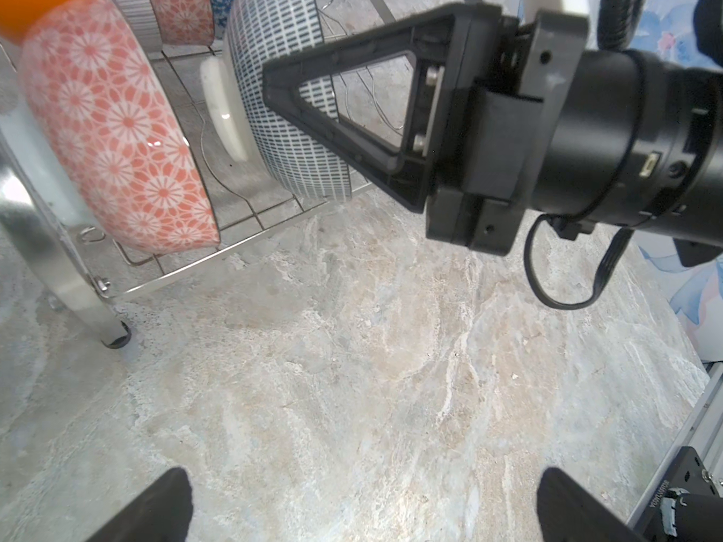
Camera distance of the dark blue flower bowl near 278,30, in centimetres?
The depth is 15 cm.
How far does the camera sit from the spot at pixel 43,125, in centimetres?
The spot at pixel 43,125 sits about 14 cm away.
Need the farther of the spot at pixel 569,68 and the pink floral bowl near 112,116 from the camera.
The pink floral bowl near 112,116 is more distant.
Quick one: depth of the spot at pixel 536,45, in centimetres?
9 cm from the camera.
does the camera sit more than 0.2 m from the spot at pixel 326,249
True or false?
true
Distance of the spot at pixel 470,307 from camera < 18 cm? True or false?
false
